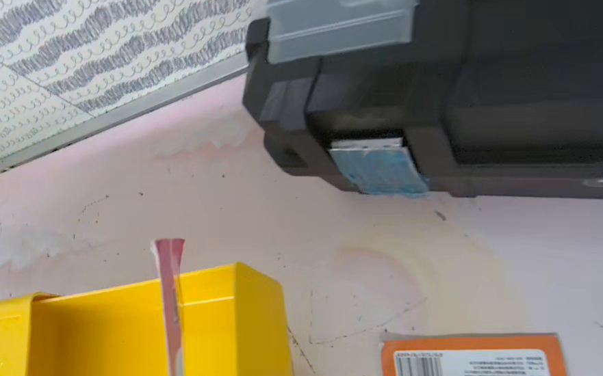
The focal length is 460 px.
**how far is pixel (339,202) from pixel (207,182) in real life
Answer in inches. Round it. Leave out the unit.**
6

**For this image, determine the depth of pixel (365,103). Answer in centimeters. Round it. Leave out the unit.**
27

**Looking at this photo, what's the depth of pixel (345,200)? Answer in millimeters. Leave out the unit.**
444

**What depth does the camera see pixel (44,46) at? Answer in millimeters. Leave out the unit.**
494

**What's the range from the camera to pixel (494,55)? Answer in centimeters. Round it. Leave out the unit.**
25

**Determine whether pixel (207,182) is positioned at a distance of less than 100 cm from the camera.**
yes

